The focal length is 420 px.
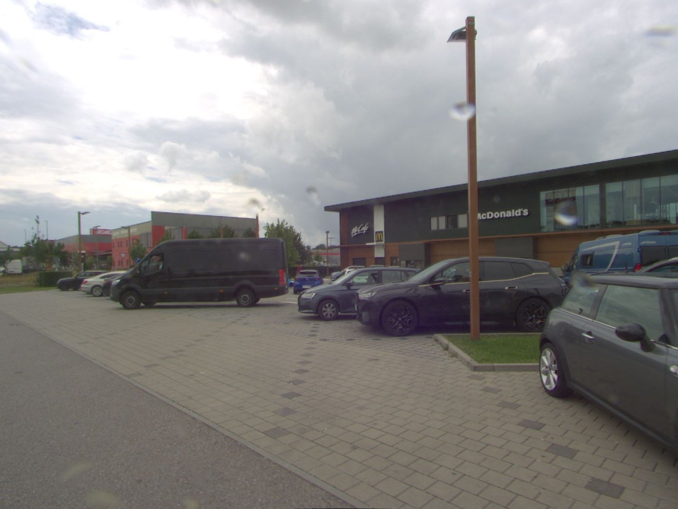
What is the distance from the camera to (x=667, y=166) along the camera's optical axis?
3195cm

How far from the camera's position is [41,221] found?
37.6 m

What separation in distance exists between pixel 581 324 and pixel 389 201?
4563cm

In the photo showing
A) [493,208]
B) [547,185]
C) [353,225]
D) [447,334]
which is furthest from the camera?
[353,225]

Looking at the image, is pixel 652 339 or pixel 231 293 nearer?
pixel 652 339

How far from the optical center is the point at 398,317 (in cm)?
897

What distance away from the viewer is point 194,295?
16.0 m

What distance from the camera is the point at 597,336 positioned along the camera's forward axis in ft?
12.7

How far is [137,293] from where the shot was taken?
15.9 m

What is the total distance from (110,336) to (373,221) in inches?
1772

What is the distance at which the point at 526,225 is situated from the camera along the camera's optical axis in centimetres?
3956

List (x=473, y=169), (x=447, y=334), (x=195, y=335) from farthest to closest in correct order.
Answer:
1. (x=195, y=335)
2. (x=447, y=334)
3. (x=473, y=169)

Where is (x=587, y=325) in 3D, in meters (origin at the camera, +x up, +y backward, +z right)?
(-0.67, -4.09, 2.46)

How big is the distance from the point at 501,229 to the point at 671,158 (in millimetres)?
14210

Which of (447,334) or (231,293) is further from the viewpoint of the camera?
(231,293)

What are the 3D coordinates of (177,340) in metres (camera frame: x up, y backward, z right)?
(-1.76, -8.84, -3.43)

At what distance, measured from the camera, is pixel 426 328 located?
10.1 metres

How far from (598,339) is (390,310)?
5.31 metres

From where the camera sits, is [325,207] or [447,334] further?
[325,207]

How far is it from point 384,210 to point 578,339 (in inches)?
1899

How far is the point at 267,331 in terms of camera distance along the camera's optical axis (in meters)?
9.78

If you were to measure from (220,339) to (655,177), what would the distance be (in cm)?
3694

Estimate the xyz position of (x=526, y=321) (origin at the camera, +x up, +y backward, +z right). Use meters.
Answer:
(-1.44, -9.28, 4.21)
